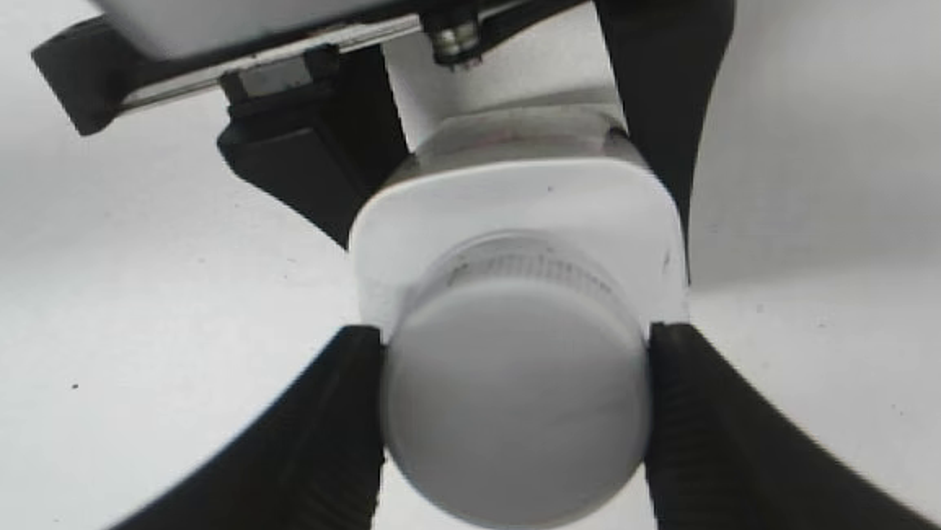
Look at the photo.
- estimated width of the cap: 3.5 centimetres
